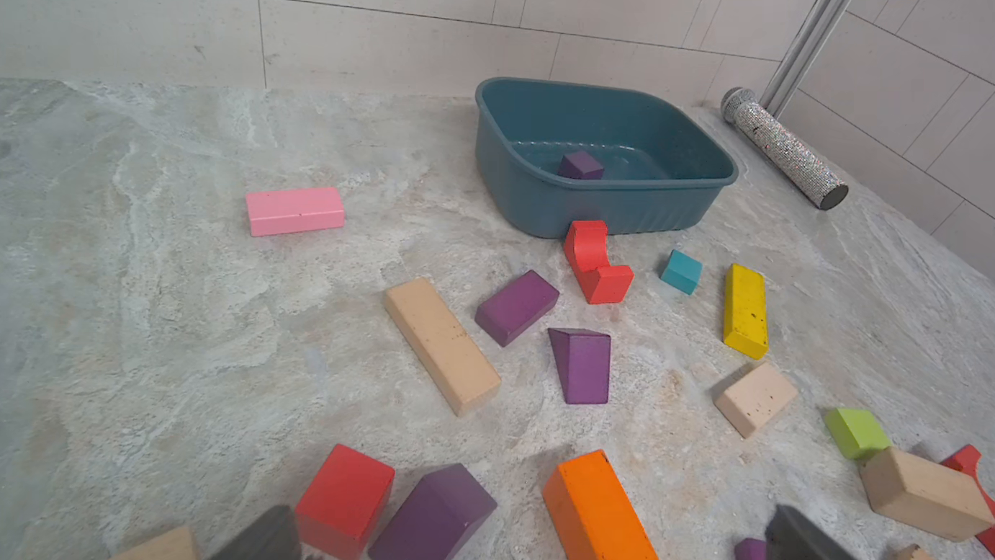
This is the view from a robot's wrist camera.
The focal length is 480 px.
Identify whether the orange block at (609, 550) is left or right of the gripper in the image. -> right
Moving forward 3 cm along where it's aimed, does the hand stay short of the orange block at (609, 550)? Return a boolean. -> True
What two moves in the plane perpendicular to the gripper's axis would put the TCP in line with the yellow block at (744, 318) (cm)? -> right: 15.9 and down: 13.8
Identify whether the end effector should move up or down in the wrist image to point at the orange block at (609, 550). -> down
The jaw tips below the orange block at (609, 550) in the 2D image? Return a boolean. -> False
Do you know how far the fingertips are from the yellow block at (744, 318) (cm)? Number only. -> 32.5
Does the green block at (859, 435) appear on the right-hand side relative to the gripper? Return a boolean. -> True
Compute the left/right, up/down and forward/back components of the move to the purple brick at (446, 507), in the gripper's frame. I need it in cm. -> left: 4.1, down: 10.6 and forward: 7.5
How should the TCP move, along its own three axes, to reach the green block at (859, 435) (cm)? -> right: 21.4, down: 17.1 and forward: 17.0
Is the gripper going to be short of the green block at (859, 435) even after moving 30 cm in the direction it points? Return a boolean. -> False
